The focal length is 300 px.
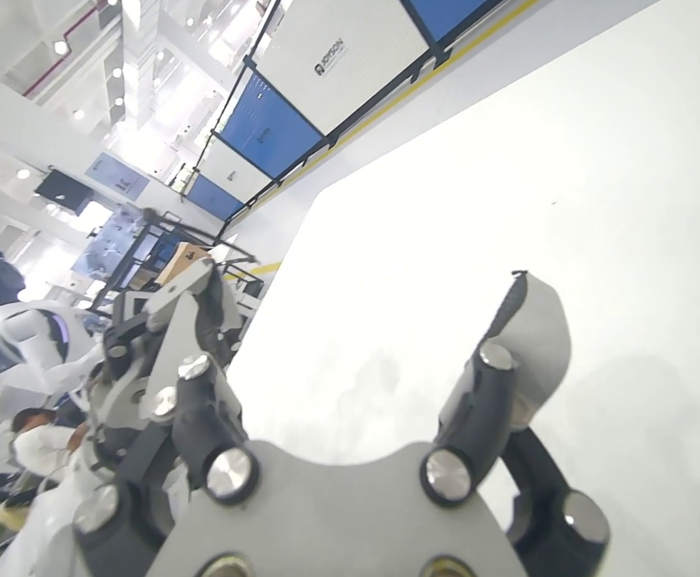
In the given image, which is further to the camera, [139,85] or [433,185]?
[139,85]

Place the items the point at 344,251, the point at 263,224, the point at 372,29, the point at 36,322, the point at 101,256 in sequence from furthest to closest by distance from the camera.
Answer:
1. the point at 101,256
2. the point at 263,224
3. the point at 372,29
4. the point at 36,322
5. the point at 344,251

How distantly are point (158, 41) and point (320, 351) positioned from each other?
6276mm

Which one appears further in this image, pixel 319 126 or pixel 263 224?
pixel 263 224

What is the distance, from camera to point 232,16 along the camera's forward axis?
4374 mm

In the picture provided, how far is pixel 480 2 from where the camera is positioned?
1.69 metres

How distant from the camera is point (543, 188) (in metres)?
0.26

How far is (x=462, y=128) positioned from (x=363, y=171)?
23.3 centimetres

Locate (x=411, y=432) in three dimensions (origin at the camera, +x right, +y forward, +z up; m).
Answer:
(0.055, 0.250, -0.124)

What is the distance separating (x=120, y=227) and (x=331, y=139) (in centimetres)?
339.9

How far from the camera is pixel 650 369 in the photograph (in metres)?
0.16

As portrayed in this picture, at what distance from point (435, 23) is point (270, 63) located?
140.0 cm

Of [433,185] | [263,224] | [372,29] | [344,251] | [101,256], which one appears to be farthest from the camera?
[101,256]

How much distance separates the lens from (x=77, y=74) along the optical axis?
413.6 cm

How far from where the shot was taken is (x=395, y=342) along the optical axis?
312mm

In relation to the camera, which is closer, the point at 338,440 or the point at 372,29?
the point at 338,440

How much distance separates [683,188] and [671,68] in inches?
4.93

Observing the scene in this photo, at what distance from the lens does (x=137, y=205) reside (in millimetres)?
4544

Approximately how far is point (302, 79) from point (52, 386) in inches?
107.02

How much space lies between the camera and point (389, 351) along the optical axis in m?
0.31

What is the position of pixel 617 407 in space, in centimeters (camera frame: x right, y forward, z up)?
(15.5, 16.5, -6.8)

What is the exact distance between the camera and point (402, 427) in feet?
0.85

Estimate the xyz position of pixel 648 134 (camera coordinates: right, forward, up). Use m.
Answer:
(0.231, 0.215, 0.120)
